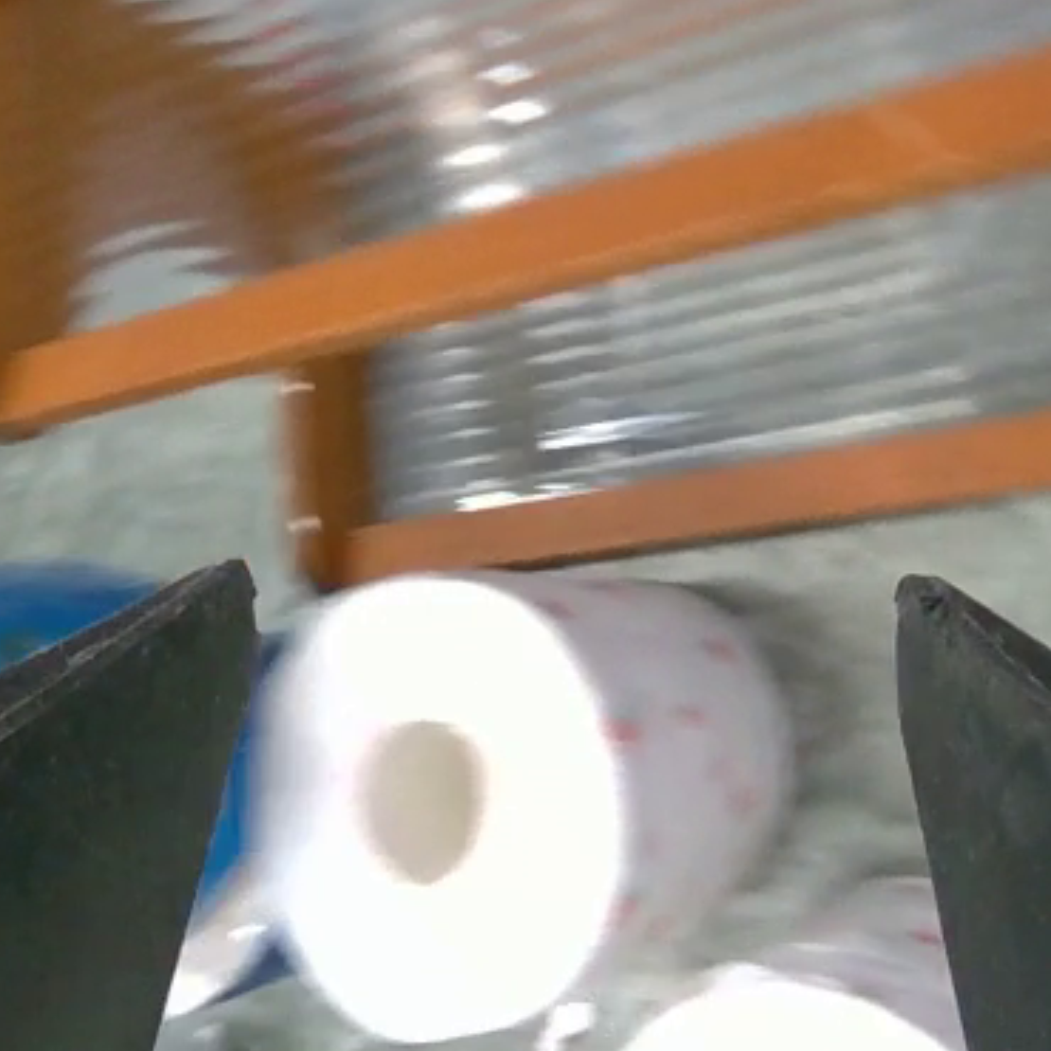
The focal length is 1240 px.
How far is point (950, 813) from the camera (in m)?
0.121
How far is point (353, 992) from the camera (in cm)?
30.0
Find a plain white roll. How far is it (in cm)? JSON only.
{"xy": [518, 728], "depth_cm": 28.7}
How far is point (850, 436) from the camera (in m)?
0.378
